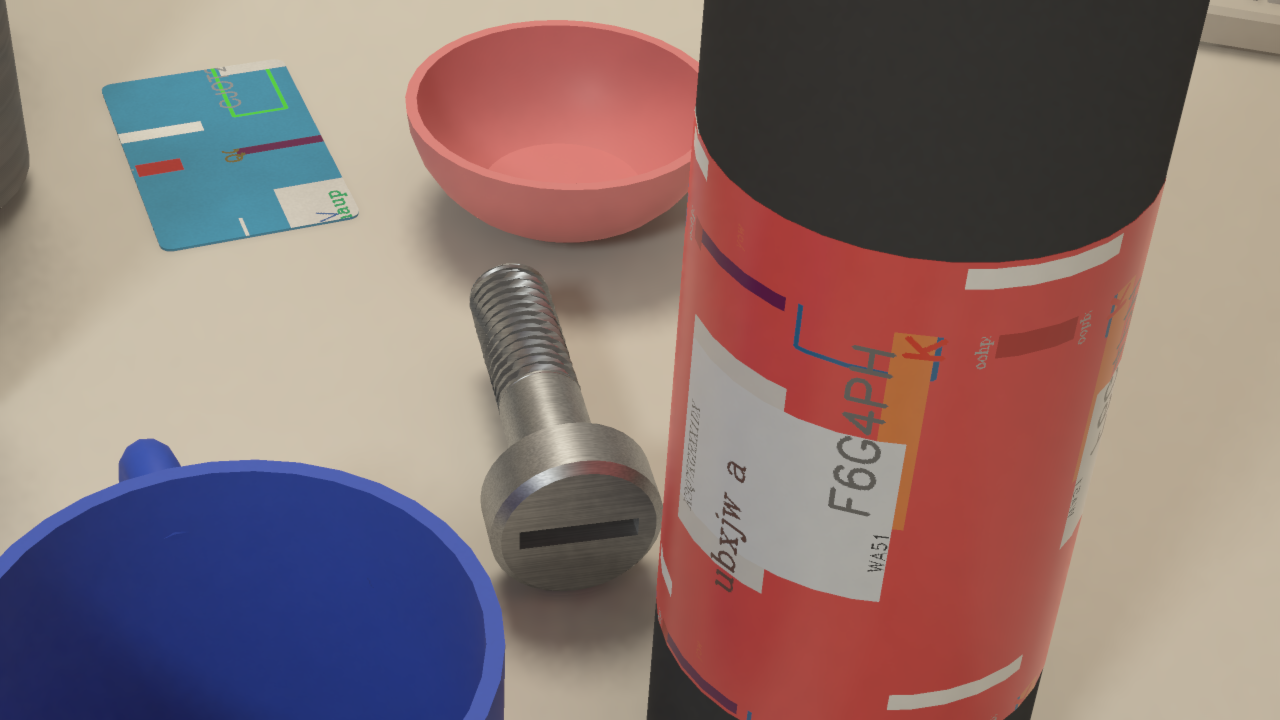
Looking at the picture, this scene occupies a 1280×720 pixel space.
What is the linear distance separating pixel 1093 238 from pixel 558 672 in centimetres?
17.6

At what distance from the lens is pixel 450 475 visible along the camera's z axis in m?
0.491

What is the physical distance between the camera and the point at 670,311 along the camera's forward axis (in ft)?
1.785

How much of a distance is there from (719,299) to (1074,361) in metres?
0.057

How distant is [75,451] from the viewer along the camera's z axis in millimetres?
490

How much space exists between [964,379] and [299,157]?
1.011 feet

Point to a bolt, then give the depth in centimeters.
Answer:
(556, 461), 44.0 centimeters

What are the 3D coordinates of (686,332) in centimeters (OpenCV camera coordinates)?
(0.8, -0.5, 35.5)

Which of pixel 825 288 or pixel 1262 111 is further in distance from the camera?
pixel 1262 111

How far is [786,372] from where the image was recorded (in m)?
0.332

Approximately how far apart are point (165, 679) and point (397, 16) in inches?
12.38

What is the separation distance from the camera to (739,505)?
1.165ft

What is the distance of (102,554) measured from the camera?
36.1 cm

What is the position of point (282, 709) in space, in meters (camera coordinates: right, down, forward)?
(-0.068, 0.066, 0.400)

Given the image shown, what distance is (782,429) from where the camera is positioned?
0.339m

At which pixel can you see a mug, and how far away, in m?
[246, 601], 0.382 m

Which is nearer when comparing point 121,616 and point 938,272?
point 938,272

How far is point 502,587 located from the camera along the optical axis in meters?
0.463

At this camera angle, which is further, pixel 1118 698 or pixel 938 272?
pixel 1118 698
